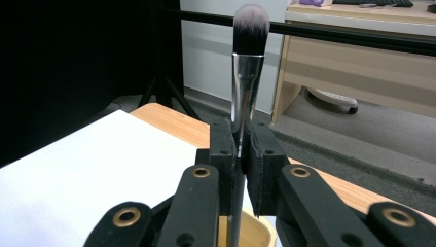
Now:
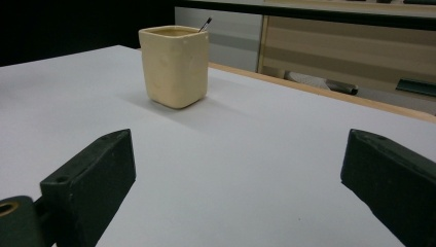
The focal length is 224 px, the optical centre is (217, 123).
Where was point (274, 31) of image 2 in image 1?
[296, 44]
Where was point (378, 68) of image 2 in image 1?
[427, 92]
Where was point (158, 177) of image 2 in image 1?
out of view
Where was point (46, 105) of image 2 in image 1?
out of view
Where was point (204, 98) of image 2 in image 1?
out of view
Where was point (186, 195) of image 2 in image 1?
out of view
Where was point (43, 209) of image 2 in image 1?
on the gripper
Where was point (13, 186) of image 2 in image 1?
out of view
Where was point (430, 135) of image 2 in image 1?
out of view
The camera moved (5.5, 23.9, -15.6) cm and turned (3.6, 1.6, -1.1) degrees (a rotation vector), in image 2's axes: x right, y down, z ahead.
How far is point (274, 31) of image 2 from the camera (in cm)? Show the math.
Match in image 1: (296, 44)
Lens distortion: small
Corrected for the turn = (296, 44) rotated by (-3.6, -1.6, 1.1) degrees = (289, 62)
Disparity in y = 62 - 31 = 31 px
Pixels from centre = 62 - 123 = -61 px
Depth = (focal length · move down - pixels from centre · move ahead) / disparity = (224 · 23.9 - (-61) · (-15.6)) / 31 = (5353.6 - 951.6) / 31 = 4402 / 31 = 142.0 cm
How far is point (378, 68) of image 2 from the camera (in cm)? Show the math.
Match in image 1: (427, 92)
Lens distortion: small
Corrected for the turn = (427, 92) rotated by (-3.6, -1.6, 1.1) degrees = (415, 111)
Disparity in y = 111 - 68 = 43 px
Pixels from centre = 111 - 123 = -12 px
Depth = (focal length · move down - pixels from centre · move ahead) / disparity = (224 · 23.9 - (-12) · (-15.6)) / 43 = (5353.6 - 187.2) / 43 = 5166.4 / 43 = 120.1 cm
